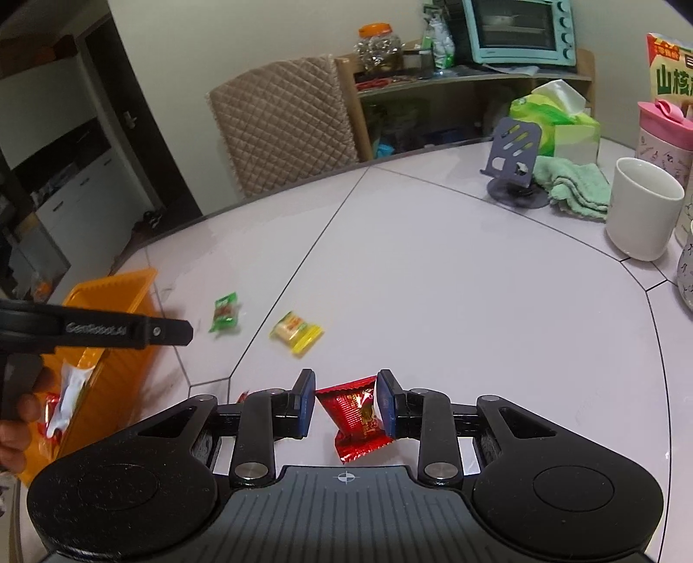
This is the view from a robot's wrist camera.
Operator: What's the length of the vector from pixel (280,406) to the red candy at (357,418)? Report lengths in centimeters.
Robot: It comes to 4.9 centimetres.
Operator: What's the length of the vector from pixel (200,554) to pixel (593,309)? Report lengths in centimeters.
Robot: It comes to 30.0 centimetres.
Operator: What's the length of the vector from pixel (318,87) to pixel (407,320)? Report lengths in centimeters.
Robot: It comes to 91.6 centimetres.
